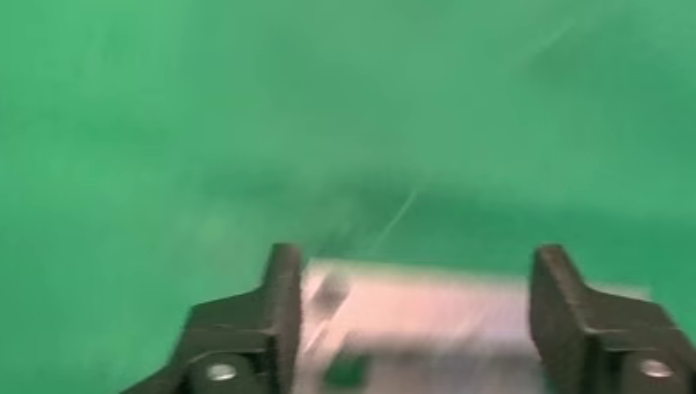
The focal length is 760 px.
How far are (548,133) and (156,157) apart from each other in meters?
0.140

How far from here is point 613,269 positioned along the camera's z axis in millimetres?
266

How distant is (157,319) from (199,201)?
0.038 metres

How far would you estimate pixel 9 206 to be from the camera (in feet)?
0.708

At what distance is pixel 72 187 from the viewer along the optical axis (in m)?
0.223

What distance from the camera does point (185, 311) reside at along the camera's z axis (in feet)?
0.716

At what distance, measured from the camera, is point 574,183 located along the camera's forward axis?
0.902ft

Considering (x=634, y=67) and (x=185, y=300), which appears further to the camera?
(x=634, y=67)

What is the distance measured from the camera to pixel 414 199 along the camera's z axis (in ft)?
0.831

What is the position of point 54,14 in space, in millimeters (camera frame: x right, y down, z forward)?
(-90, -55, 241)

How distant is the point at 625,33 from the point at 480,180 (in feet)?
0.331

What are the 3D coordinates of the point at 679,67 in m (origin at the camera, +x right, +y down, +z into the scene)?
(0.137, -0.053, 0.312)

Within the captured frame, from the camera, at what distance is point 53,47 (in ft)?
0.778

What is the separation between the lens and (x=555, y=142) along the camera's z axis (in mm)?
279

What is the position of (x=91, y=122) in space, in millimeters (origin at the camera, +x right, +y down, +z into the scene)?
(-76, -22, 232)

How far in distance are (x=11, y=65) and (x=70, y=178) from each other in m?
0.039

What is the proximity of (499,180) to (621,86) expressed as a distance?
74mm

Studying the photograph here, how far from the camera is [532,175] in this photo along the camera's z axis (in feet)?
0.889

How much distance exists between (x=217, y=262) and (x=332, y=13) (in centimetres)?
10.0
